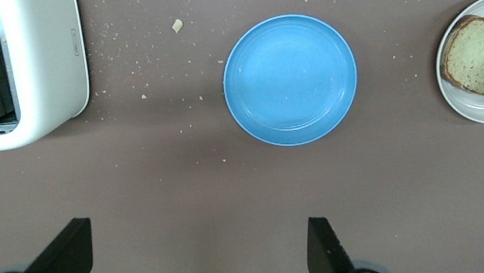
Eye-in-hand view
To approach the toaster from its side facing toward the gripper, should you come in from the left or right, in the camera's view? Right.
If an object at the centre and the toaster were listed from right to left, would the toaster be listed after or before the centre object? After.
